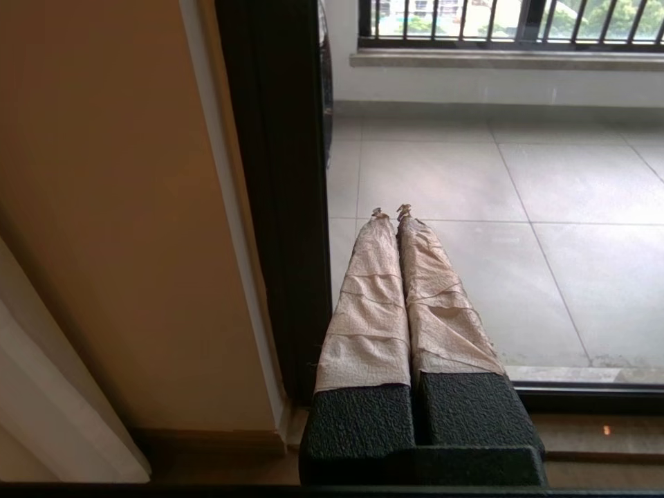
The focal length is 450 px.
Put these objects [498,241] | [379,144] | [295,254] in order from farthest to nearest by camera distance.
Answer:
1. [379,144]
2. [498,241]
3. [295,254]

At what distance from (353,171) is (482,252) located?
2.128 ft

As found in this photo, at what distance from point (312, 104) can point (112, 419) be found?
64.1 cm

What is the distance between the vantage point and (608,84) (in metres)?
2.02

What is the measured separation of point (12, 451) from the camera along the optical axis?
641 millimetres

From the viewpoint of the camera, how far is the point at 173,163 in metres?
0.53

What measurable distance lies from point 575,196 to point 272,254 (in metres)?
1.39

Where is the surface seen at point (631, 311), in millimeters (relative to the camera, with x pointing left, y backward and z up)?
(-868, -1239, -181)

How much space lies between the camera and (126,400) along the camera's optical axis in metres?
0.89

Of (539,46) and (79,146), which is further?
(539,46)

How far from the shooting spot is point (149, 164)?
1.738ft

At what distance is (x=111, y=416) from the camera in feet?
2.62

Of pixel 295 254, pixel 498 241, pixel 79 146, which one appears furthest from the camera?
pixel 498 241

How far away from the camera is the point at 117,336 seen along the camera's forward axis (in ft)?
2.48

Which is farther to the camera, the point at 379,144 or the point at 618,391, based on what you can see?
the point at 379,144

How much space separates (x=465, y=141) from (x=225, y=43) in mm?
1608

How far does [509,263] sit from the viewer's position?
1.40 metres

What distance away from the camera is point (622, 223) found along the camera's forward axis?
5.018ft

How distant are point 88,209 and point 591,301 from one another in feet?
4.24

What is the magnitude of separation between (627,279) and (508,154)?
738 mm

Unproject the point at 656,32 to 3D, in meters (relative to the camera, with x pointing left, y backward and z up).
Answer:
(-1.496, -1.972, 0.997)

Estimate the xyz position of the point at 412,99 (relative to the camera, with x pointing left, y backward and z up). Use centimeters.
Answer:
(-39.7, -217.8, 73.1)

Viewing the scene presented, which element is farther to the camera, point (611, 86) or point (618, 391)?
point (611, 86)
